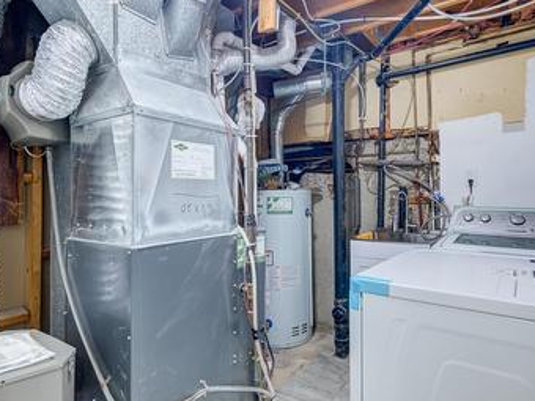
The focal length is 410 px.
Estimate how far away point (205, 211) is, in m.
1.566
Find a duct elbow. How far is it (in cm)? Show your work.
Location: (59, 73)
Opposite edges: (40, 118), (77, 25)
Apparent span = √((77 − 40)² + (118 − 25)²) = 100 px
Physical span ≈ 33.0 cm
Depth = focal length × physical span ÷ apparent span = 410 × 33.0 ÷ 100 = 135.3 cm
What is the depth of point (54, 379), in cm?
121.7
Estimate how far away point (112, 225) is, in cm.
139.8
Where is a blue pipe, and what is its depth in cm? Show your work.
Location: (339, 203)
Opposite edges: (335, 43), (342, 357)
Apparent span = √((342 − 335)² + (357 − 43)²) = 314 px
Physical span ≈ 192.8 cm
Depth = focal length × physical span ÷ apparent span = 410 × 192.8 ÷ 314 = 251.7 cm
